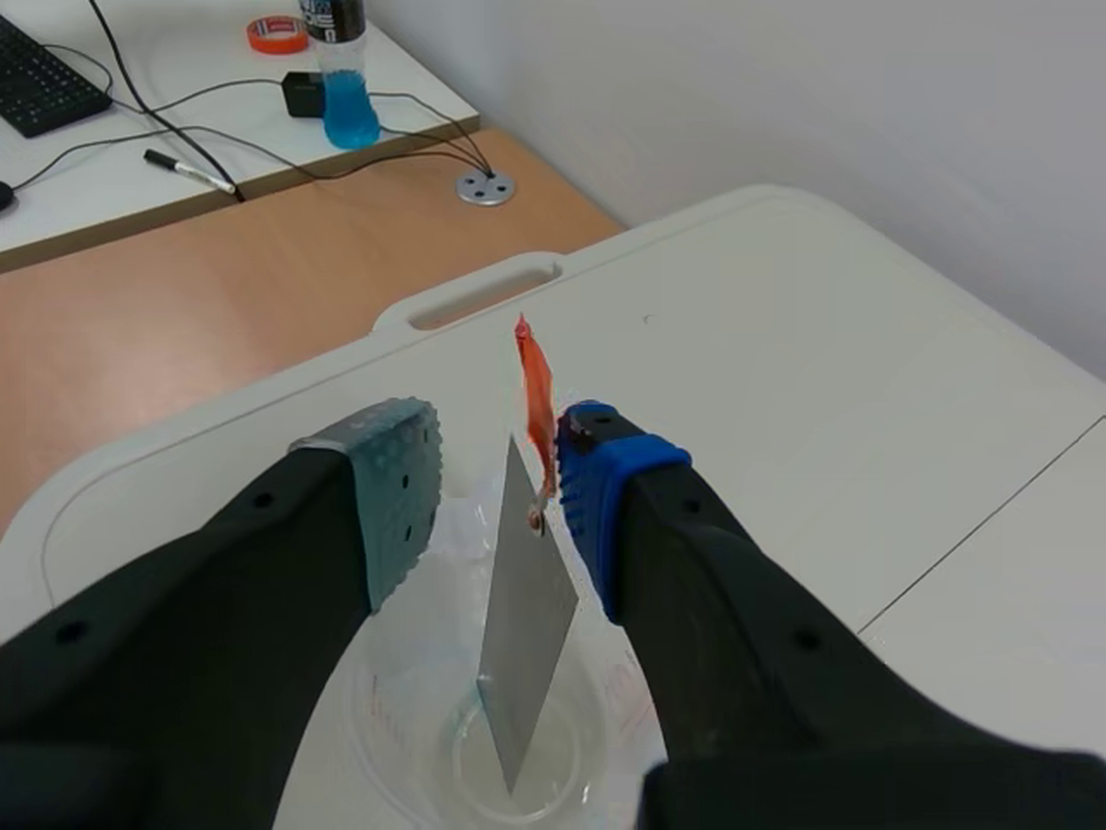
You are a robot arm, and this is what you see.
I need the width of the blue solution at (351, 121). Answer: 2.2 inches
